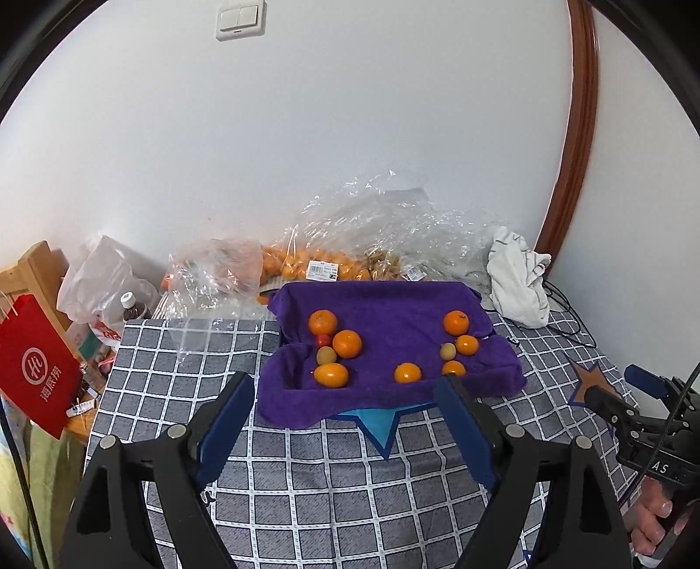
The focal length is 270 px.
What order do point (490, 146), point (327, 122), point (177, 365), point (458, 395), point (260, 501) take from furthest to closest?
point (490, 146) → point (327, 122) → point (177, 365) → point (260, 501) → point (458, 395)

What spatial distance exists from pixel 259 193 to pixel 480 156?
490mm

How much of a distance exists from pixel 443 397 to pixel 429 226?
1.550 ft

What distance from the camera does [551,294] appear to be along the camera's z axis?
0.56m

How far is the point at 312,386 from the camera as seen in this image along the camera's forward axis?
1.076 feet

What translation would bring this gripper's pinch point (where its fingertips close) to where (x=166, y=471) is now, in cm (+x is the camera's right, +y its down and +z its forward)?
(-4.9, 1.2, -7.9)

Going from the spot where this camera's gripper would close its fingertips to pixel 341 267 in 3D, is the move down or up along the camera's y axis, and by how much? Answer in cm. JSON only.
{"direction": "up", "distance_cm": 10.1}

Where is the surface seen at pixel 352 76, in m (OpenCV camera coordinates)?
(0.014, -0.423, 0.371)

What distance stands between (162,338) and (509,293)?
614 mm

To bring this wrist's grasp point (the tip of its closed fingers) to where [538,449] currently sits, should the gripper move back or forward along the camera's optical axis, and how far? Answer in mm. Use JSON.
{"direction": "back", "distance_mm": 72}

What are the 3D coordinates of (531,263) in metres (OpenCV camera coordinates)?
(0.372, -0.079, 0.438)

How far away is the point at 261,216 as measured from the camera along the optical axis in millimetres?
517

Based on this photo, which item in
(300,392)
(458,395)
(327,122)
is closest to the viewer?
(458,395)

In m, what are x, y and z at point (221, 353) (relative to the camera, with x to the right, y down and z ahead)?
(-0.178, 0.073, 0.355)

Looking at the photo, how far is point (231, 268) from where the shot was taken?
1.382 ft

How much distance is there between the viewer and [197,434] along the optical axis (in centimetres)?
6.9

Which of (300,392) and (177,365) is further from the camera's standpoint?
(177,365)

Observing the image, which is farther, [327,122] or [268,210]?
[268,210]

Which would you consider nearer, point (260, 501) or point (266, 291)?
point (260, 501)

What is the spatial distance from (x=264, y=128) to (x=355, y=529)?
61.4 centimetres

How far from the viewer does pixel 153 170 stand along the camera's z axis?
1.347 ft

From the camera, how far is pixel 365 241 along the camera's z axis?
21.02 inches

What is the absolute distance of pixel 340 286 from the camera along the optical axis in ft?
1.47

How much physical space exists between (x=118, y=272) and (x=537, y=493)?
77.7cm

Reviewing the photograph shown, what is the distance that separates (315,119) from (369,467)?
55.3cm

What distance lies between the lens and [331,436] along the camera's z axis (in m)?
0.28

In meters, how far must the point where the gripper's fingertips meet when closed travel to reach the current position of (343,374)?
0.20
